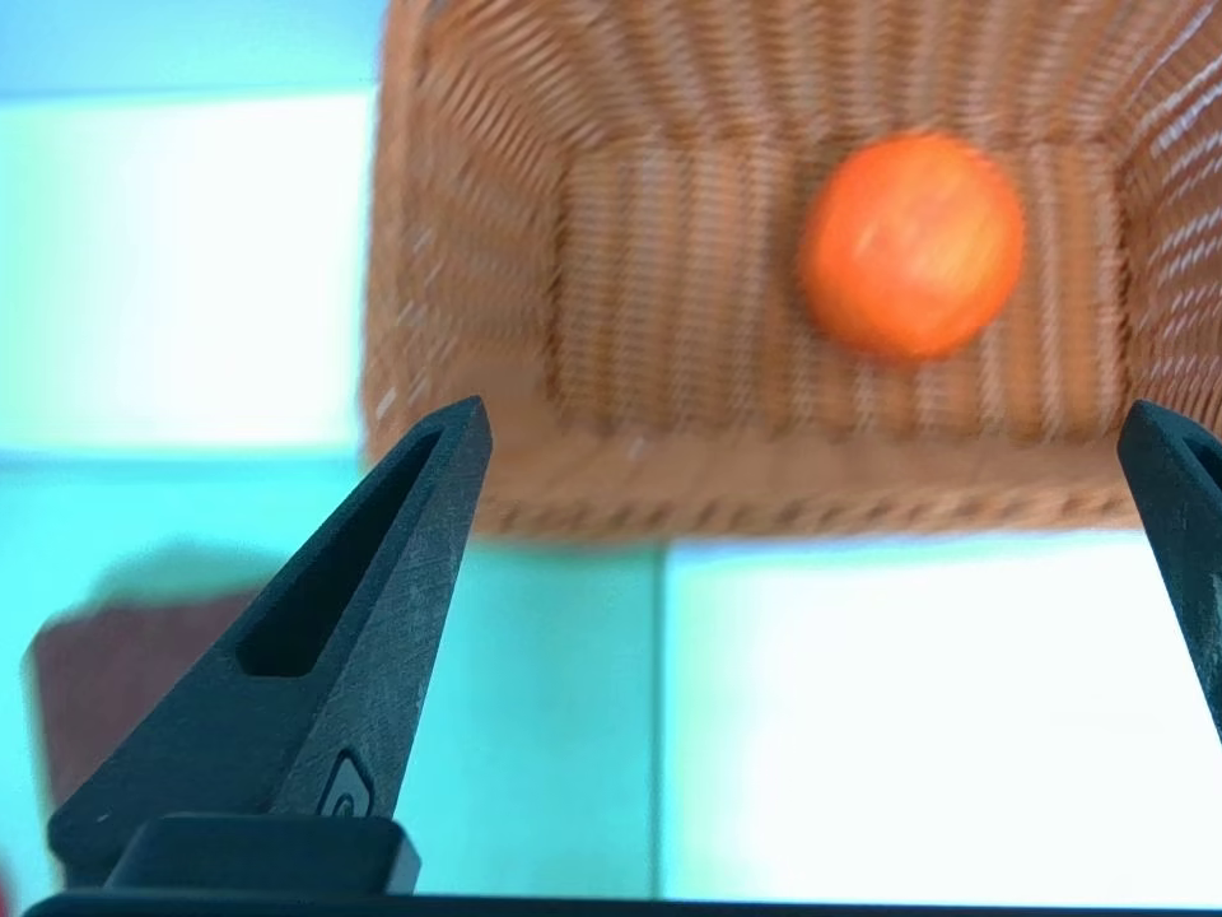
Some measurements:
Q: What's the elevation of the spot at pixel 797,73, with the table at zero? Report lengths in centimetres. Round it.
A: 5
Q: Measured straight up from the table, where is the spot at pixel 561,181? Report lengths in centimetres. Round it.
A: 2
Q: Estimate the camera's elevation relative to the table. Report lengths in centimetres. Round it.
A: 33
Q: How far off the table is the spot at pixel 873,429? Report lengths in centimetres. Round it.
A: 2
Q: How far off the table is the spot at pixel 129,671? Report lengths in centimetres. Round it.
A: 6
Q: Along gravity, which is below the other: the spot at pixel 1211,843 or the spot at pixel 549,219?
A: spot at pixel 1211,843
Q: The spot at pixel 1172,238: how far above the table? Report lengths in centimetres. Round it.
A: 4
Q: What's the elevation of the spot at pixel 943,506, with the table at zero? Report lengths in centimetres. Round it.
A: 9
